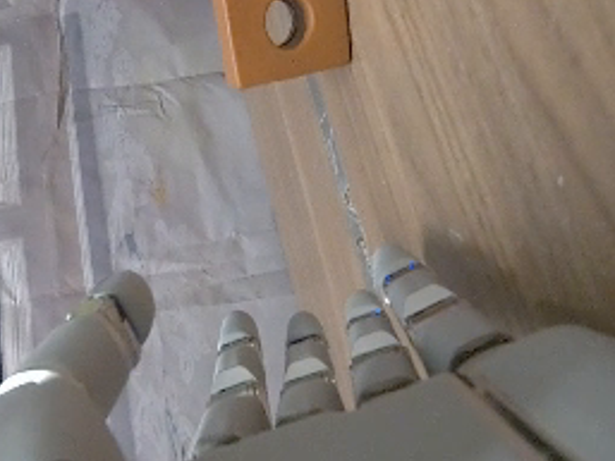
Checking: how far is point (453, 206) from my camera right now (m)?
Close to 0.184 meters.
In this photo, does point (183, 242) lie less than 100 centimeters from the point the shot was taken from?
yes
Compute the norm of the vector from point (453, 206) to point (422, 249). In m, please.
About 0.032 meters apart.
